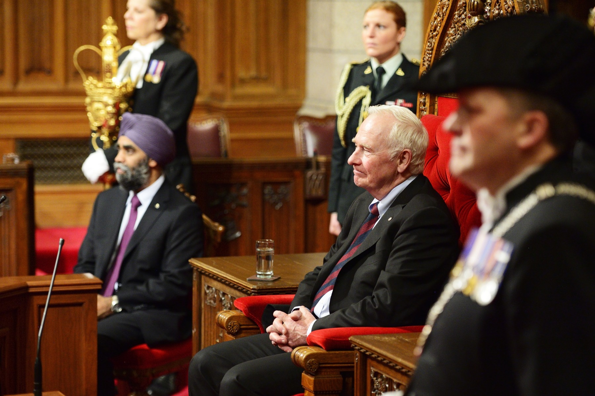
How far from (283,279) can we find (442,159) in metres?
0.83

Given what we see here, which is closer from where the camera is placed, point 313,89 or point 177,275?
point 177,275

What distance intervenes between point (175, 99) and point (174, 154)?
1.22 metres

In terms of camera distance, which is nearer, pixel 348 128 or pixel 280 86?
pixel 348 128

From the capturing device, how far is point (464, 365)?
2170mm

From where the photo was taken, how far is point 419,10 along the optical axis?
12898mm

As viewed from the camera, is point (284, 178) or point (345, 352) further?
point (284, 178)

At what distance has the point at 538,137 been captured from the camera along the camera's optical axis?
213 cm

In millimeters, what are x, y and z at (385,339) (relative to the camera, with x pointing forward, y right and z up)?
(4012, 228, -364)

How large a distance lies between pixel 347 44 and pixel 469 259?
11368 mm

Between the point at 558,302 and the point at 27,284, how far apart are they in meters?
3.97

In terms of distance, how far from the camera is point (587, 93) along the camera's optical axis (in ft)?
6.92

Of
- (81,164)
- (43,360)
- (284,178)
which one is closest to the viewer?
(43,360)

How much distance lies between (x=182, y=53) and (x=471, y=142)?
6744mm

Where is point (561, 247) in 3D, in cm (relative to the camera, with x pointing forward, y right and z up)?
(204, 35, -6)

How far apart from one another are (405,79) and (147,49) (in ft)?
6.47

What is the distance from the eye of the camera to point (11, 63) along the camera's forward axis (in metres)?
13.5

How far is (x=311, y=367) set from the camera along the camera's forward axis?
4.23 m

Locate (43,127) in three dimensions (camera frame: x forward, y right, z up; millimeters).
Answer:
(13758, -2247, 626)

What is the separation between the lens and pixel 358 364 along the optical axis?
4.08 metres

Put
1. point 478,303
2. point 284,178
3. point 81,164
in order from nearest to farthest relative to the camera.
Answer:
point 478,303, point 284,178, point 81,164

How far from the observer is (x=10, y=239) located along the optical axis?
349 inches

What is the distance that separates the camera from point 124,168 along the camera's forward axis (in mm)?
7164
